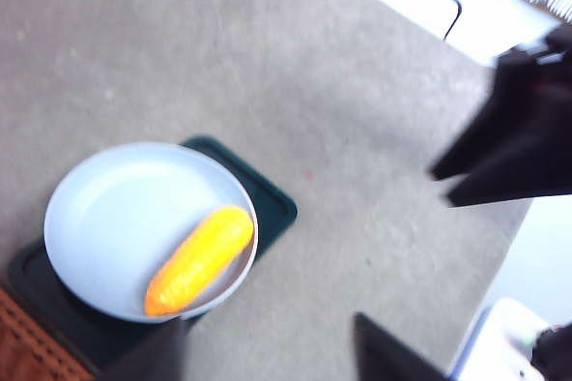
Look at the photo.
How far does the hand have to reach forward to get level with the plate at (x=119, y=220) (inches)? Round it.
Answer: 13 inches.
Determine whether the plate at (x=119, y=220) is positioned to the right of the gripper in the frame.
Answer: Nope.
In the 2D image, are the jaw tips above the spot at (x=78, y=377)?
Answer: Yep.
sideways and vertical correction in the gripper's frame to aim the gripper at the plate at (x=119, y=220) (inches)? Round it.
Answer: 6 inches to the left / 4 inches down.
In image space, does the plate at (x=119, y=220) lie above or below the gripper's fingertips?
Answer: Above.
